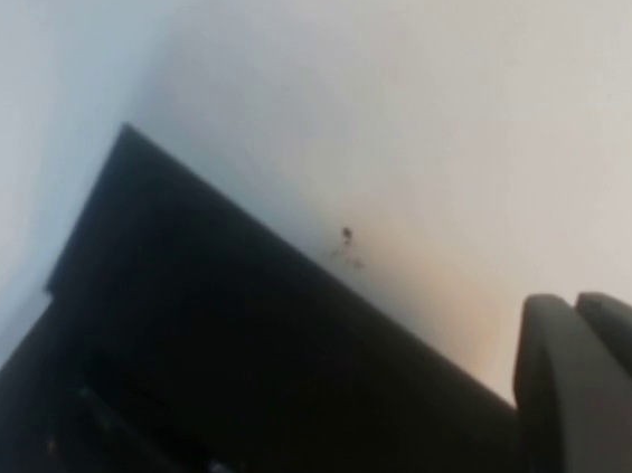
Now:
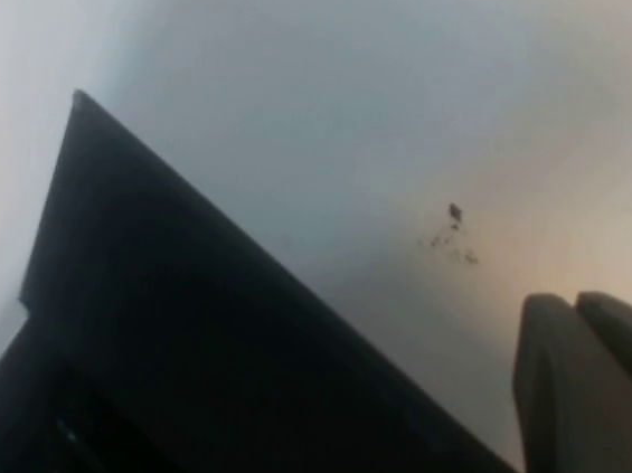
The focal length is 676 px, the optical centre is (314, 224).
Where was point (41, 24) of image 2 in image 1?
[43, 115]
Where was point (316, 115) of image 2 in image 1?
[258, 177]
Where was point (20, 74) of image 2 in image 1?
[22, 152]
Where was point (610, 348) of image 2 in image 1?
on the gripper
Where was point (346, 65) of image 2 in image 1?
[279, 143]
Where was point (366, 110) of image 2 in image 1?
[294, 173]
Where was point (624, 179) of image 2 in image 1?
[465, 213]
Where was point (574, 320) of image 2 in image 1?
on the gripper
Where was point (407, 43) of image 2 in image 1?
[321, 128]
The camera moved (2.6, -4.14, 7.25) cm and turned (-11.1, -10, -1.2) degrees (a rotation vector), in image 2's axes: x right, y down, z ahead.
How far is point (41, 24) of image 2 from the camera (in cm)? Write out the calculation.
Match in image 1: (43, 115)
Lens distortion: small
Without the rotation = (43, 115) rotated by (11.1, 10, 1.2) degrees = (166, -21)
Parallax in x = 166 - 41 = 125 px
Pixels from centre = 166 - 314 = -148 px
Depth = (focal length × move right - pixels from centre × move ahead) / parallax = (676 × 2.6 - (-148) × 7.25) / 125 = (1757.6 - (-1073)) / 125 = 2830.6 / 125 = 22.6 cm
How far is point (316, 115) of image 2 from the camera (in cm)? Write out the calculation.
Match in image 1: (258, 177)
Lens distortion: small
Without the rotation = (258, 177) rotated by (11.1, 10, 1.2) degrees = (379, 41)
Parallax in y = 41 - 115 = -74 px
Pixels from centre = 41 - 224 = -183 px
Depth = (focal length × move down - pixels from centre × move ahead) / parallax = (676 × (-4.14) - (-183) × 7.25) / (-74) = (-2798.64 - (-1326.75)) / (-74) = -1471.89 / (-74) = 19.9 cm
